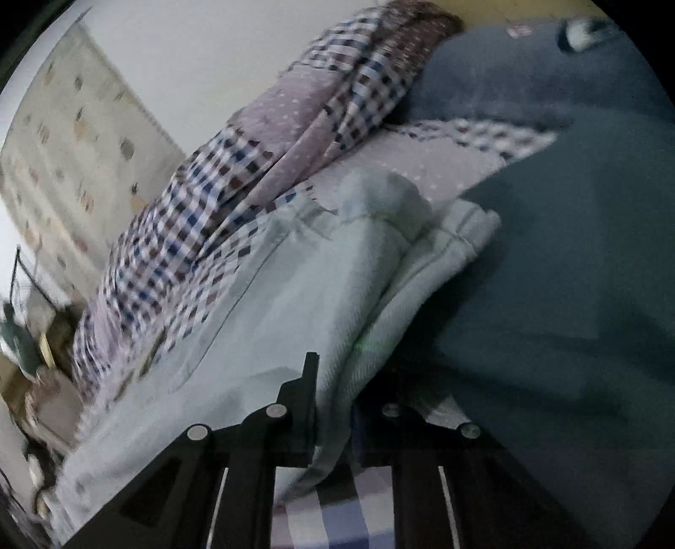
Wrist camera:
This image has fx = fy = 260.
Weighing the point at (x=249, y=134) against the point at (x=524, y=191) for camera distance, the nearer is the point at (x=524, y=191).
The distance between the lens and the quilt located at (x=189, y=203) is 50.5 centimetres.
The point at (x=357, y=303) appears at a camera distance of 10.5 centimetres.
Subtracting the depth of the point at (x=336, y=368) from that of the point at (x=221, y=266) gives 34.8 centimetres.
Of the point at (x=344, y=120) and the point at (x=144, y=371), the one farther from the camera is the point at (x=344, y=120).
